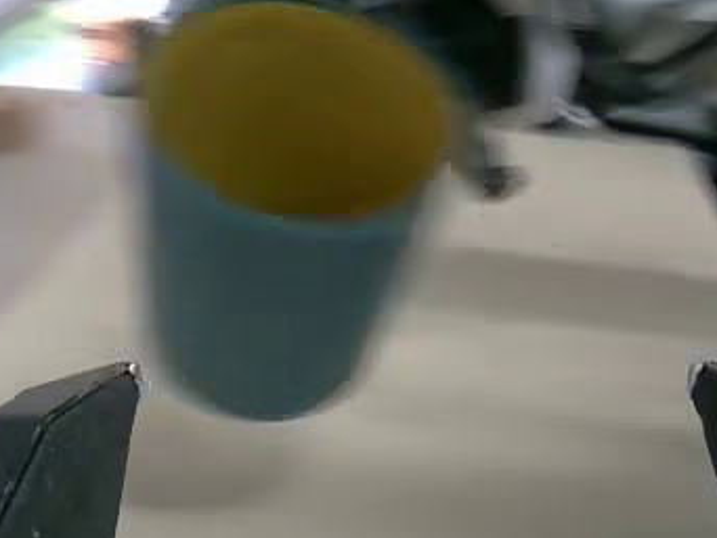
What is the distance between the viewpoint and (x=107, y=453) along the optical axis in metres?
0.091

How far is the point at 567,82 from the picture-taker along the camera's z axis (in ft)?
1.039

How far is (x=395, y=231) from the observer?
217 millimetres

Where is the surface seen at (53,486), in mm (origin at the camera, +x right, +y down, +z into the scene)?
(-28, 20, 73)

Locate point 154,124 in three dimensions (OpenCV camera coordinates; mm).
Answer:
(-51, -35, 208)

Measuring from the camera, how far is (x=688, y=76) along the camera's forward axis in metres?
0.315

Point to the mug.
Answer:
[286,214]

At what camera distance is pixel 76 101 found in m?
0.742

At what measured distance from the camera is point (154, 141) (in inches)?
8.20

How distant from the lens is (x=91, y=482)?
0.275 ft

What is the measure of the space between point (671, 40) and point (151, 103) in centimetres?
19.3

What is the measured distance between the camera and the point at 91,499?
0.273 feet
